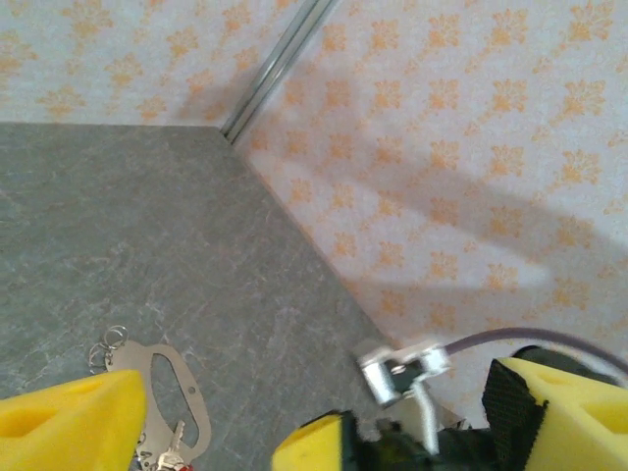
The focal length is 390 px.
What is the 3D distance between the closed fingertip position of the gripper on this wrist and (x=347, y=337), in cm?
56.9

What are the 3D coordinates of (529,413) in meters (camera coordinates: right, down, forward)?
(0.044, 0.035, 0.076)

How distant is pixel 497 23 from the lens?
554mm

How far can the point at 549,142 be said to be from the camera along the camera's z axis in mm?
554

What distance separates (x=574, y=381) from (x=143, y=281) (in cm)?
46.5

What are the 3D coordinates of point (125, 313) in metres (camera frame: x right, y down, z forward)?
(-0.204, 0.085, 0.425)

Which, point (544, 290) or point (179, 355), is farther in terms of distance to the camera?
point (544, 290)

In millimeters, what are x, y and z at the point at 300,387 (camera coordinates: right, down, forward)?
(-11, 202, 516)

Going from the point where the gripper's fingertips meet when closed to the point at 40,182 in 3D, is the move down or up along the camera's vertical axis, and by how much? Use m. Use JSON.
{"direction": "up", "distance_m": 0.100}

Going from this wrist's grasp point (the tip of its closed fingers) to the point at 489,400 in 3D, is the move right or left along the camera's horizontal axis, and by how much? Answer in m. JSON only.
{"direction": "right", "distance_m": 0.043}

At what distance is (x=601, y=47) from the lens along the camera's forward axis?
1.648ft

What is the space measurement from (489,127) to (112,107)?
1.889 ft

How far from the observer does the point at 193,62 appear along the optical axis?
2.026 feet

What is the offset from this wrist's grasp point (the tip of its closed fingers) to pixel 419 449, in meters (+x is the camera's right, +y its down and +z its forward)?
(0.072, 0.107, 0.160)

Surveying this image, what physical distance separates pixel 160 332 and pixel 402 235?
44.1 centimetres

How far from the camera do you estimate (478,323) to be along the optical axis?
66.0 cm

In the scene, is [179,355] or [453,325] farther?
[453,325]

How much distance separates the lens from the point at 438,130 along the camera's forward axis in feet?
2.063

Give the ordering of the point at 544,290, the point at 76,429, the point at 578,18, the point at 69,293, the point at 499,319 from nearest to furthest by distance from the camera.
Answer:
the point at 76,429
the point at 69,293
the point at 578,18
the point at 544,290
the point at 499,319

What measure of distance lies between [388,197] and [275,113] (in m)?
0.288

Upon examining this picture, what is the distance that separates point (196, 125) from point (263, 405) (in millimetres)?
535

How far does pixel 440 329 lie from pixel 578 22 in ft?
1.658

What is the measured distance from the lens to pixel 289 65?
732 millimetres

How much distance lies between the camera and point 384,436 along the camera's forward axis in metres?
0.283

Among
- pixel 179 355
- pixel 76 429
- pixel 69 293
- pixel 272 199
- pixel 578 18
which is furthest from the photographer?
pixel 272 199

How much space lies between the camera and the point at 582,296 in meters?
0.573

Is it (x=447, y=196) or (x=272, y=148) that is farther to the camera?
(x=272, y=148)
